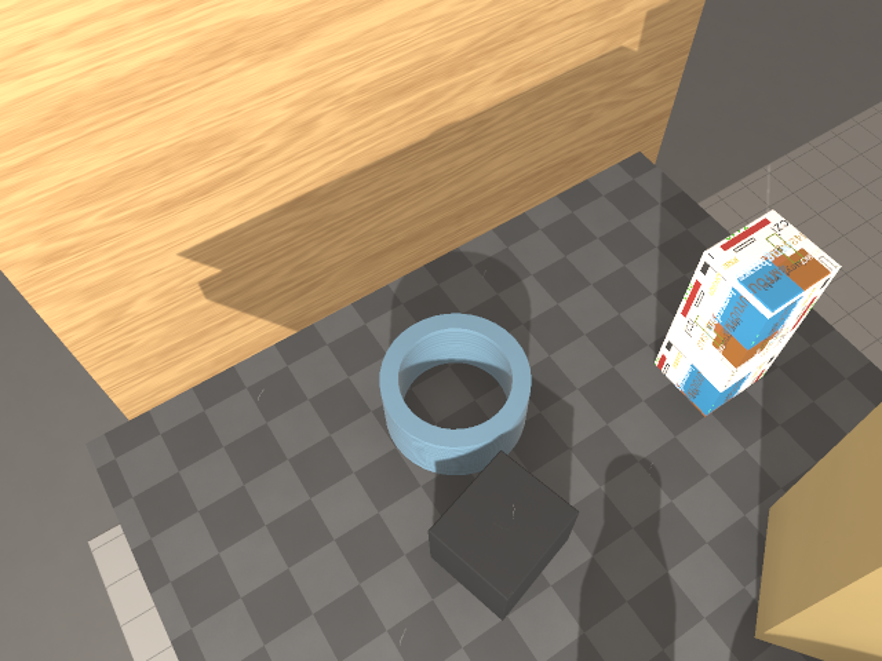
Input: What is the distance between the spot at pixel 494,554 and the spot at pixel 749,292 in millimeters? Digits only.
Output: 207
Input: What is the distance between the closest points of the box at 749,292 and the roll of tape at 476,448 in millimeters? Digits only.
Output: 101
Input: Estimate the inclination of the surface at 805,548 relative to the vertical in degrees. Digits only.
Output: 0
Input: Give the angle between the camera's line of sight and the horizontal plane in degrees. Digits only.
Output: 58
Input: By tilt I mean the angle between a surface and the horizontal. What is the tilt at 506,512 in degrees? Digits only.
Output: 0
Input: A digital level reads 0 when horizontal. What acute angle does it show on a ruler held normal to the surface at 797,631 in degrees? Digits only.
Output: 0
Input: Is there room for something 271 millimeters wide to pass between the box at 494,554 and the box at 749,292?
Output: No.
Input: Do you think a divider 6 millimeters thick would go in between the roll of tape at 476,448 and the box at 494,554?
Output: Yes.
